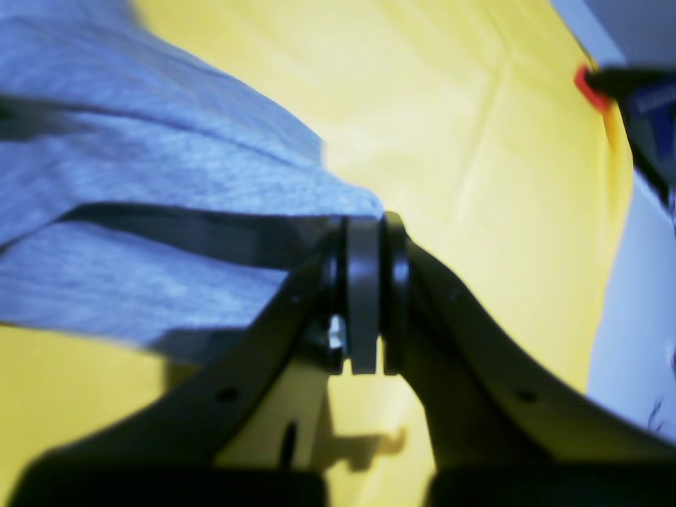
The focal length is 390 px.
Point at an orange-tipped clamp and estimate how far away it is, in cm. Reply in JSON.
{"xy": [599, 101], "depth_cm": 42.6}
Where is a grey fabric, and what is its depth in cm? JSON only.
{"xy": [14, 122], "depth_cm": 14.8}
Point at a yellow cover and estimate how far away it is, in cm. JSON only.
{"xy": [427, 82], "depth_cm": 30.4}
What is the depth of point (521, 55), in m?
0.375
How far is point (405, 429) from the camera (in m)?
0.253
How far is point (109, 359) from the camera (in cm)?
17.0
